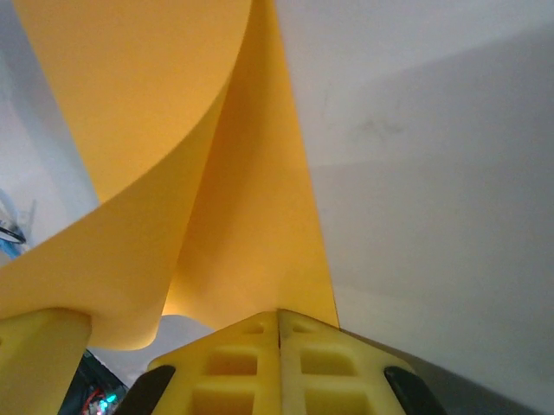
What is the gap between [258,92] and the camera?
0.064m

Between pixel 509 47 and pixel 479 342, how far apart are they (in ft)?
0.150

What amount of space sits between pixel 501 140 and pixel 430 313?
33 mm

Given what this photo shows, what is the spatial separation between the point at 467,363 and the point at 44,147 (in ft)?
0.651

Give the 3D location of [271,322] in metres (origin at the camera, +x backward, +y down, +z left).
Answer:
(-0.082, 0.028, 0.001)

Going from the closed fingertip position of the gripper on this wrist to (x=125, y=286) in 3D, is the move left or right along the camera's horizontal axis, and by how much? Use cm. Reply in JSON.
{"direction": "left", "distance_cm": 3.6}

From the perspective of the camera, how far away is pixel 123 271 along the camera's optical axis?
0.074m

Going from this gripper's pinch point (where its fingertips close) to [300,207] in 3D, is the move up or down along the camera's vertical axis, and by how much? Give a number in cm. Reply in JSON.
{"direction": "up", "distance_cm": 3.4}

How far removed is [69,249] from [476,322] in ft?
0.239

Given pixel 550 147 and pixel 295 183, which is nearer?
pixel 550 147

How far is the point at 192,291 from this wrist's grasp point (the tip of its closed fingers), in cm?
4.6

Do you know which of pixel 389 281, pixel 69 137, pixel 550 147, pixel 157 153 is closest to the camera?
pixel 550 147

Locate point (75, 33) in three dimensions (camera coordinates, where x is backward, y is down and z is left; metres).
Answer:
(-0.101, -0.052, 0.060)

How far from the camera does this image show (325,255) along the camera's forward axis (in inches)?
2.83

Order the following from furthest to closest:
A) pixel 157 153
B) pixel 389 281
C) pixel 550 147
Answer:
pixel 157 153, pixel 389 281, pixel 550 147

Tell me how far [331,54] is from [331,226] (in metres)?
0.031

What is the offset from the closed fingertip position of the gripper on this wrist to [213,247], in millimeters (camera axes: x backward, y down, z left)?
(-7, -22, 20)

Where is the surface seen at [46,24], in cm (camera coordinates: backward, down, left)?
(-11.1, -6.0, 7.6)

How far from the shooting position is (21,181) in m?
0.245

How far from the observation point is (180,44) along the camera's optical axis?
7.2cm

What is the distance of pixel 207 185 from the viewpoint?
88mm

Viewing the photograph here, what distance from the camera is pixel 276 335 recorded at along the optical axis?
0.075 metres

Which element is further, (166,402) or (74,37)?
(74,37)

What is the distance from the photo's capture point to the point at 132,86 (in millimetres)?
93

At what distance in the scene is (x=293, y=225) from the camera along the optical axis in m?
0.074

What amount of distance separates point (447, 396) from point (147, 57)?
100mm

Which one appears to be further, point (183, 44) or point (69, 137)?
point (69, 137)
